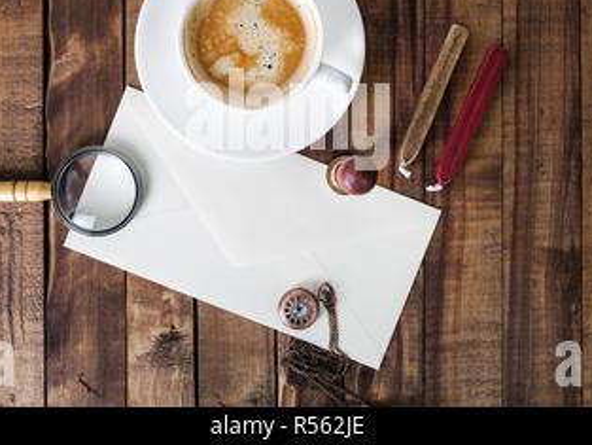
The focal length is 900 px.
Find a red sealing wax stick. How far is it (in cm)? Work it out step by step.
Position in the image: (470, 116)
Edges: (435, 192), (502, 48)
Apparent size = sqrt((502 - 435)^2 + (192 - 48)^2) = 159 px
True size ≈ 10.5 cm
Depth = focal length * true size / apparent size = 900 * 10.5 / 159 = 59.4 cm
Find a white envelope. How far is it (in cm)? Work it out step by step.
Position in the image: (265, 243)
Edges: (91, 175), (409, 284)
Apparent size = sqrt((409 - 91)^2 + (284 - 175)^2) = 336 px
True size ≈ 22.4 cm
Depth = focal length * true size / apparent size = 900 * 22.4 / 336 = 60.0 cm
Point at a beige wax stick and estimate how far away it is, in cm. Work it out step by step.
Position in the image: (430, 99)
Edges: (401, 173), (460, 27)
Apparent size = sqrt((460 - 401)^2 + (173 - 27)^2) = 157 px
True size ≈ 10.4 cm
Depth = focal length * true size / apparent size = 900 * 10.4 / 157 = 59.6 cm
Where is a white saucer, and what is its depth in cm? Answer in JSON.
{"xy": [197, 101], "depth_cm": 55.5}
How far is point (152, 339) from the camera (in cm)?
59.8
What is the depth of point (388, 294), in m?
0.60
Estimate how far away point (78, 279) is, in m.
0.59
